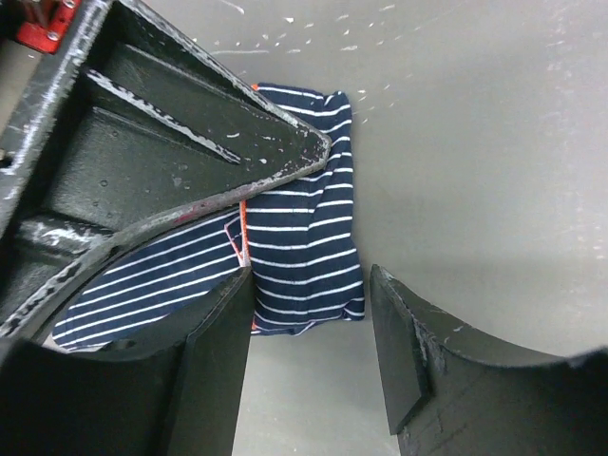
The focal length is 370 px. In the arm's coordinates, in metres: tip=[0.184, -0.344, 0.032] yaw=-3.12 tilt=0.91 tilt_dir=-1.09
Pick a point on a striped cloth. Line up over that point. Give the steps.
Striped cloth: pixel (305, 258)
Spot straight below the gripper: (314, 275)
Error right in the picture ≈ -0.004 m
Error up in the picture ≈ 0.006 m
Picture right, in the arm's axes = (cos(yaw), sin(yaw)) = (cos(-3.12), sin(-3.12)) = (-1.000, -0.022)
Picture up, in the arm's axes = (-sin(yaw), cos(yaw)) = (0.022, -1.000)
Move = error right * picture right + error up * picture up = -0.004 * (-1.000, -0.022) + 0.006 * (0.022, -1.000) = (0.004, -0.006) m
Target = tip + move = (0.184, -0.344) + (0.004, -0.006) = (0.188, -0.350) m
Length of the move = sqrt(0.004^2 + (-0.006)^2) = 0.007 m
Lined up to begin with (within 0.02 m)? 0.007 < 0.02, so yes
